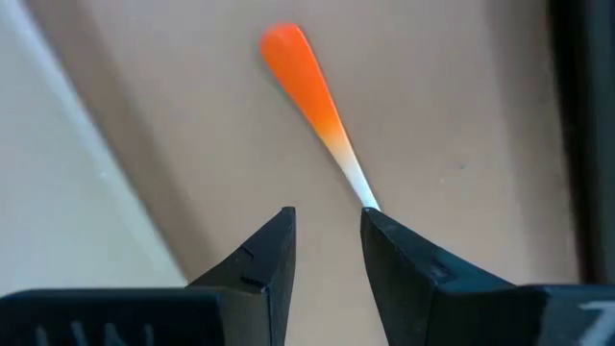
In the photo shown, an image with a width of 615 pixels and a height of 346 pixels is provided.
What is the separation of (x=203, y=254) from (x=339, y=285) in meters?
0.099

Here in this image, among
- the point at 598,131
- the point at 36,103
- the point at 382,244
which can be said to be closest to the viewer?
the point at 382,244

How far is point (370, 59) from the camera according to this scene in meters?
0.165

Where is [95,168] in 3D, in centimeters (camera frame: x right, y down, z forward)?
(-14.5, -0.3, 21.2)

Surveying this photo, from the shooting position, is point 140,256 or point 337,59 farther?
point 140,256

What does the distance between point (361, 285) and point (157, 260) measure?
0.494ft

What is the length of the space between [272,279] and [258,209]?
0.147m

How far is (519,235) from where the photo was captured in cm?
18.3

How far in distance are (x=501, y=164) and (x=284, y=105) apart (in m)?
0.127

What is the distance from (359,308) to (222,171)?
5.38 inches

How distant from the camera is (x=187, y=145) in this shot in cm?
19.6

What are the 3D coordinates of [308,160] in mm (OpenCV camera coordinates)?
(2, -8, 190)

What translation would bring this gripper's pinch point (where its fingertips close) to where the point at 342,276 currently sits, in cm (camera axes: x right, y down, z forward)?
(1.4, 5.3, 10.5)

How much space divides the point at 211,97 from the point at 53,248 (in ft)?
0.611

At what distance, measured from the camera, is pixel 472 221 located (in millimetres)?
185

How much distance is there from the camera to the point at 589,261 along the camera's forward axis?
6.94 inches

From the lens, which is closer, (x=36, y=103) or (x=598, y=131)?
(x=598, y=131)

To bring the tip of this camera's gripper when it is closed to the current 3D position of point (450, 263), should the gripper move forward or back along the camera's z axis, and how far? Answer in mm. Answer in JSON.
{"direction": "back", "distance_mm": 43}

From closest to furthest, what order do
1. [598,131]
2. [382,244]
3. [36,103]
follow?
[382,244] < [598,131] < [36,103]

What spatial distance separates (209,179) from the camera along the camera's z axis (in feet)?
0.660

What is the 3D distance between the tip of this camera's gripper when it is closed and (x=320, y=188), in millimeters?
86

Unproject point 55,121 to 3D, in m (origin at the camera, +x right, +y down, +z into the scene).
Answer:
(-0.166, -0.034, 0.202)

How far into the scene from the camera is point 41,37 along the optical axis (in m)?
0.185

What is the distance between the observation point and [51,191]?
223mm

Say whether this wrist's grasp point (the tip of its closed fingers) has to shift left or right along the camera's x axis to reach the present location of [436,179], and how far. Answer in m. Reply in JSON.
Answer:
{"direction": "right", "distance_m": 0.066}

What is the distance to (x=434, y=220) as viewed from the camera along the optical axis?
0.621 ft
